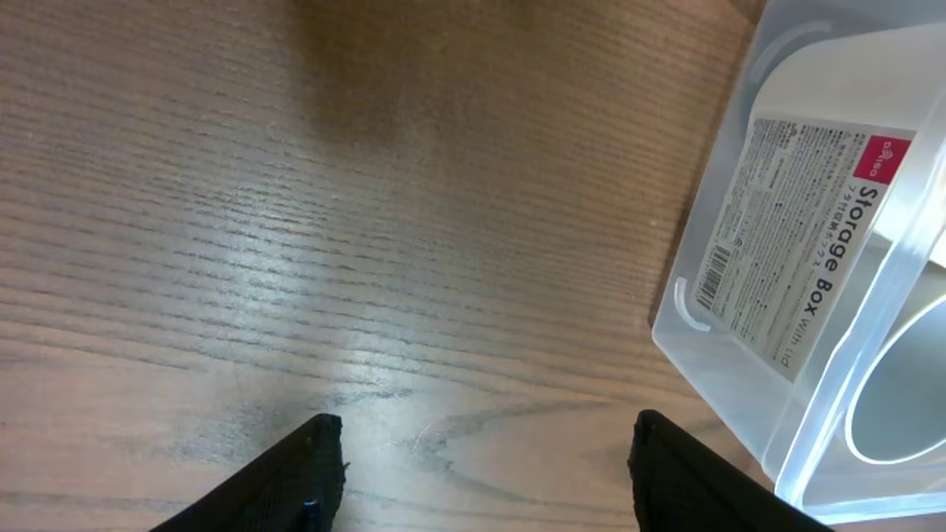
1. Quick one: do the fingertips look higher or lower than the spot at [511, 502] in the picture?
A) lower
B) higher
B
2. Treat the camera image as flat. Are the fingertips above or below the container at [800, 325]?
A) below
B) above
A
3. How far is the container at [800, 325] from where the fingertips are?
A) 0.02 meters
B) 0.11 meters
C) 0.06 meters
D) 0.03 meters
B
